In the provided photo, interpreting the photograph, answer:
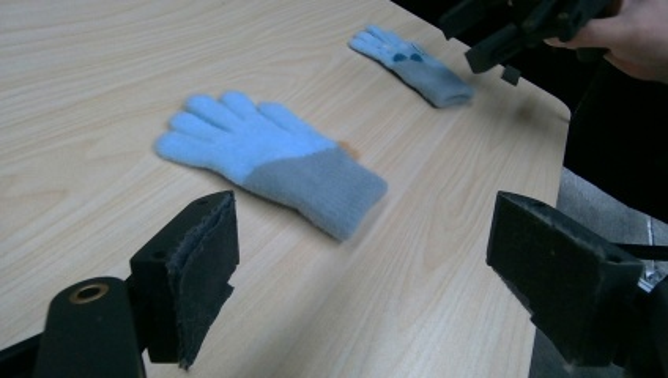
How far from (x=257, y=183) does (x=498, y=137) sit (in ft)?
0.79

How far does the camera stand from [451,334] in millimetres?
175

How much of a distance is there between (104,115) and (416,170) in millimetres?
204

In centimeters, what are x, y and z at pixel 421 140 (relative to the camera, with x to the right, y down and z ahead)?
(7.1, -3.9, 27.8)

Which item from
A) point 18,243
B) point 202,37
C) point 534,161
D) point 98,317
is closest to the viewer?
point 98,317

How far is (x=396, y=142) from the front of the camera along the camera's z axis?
26.7 cm

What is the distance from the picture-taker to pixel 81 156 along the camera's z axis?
17.7 cm

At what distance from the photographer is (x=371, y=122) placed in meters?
0.27

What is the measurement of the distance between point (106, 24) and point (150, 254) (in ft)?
0.88

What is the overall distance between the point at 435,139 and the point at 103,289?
0.863 feet

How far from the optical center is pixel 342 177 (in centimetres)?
20.3

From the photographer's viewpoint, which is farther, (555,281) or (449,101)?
(449,101)

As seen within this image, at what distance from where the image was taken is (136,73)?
0.23 m

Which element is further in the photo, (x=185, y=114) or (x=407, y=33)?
(x=407, y=33)

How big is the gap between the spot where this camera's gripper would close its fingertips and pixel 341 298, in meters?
0.07

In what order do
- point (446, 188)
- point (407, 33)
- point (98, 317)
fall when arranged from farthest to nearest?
1. point (407, 33)
2. point (446, 188)
3. point (98, 317)

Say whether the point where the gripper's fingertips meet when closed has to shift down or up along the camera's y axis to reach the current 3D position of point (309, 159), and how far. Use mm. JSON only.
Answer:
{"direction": "up", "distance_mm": 25}

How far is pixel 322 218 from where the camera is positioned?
0.18 metres

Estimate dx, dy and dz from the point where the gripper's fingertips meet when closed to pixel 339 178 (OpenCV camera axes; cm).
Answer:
(-0.7, -1.4, 8.7)

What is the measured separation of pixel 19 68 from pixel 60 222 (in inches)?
4.68

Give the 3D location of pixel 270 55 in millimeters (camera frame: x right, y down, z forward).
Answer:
(-55, -114, 291)

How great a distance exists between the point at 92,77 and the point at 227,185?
11.7cm

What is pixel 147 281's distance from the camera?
6.5 centimetres

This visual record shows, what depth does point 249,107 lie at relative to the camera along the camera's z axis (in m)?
0.23

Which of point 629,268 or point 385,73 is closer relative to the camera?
point 629,268

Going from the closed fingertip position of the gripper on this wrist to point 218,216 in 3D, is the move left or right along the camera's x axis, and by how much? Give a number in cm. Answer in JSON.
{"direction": "left", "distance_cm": 3.8}

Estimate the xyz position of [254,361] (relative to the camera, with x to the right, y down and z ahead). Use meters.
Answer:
(-0.033, 0.071, 0.141)
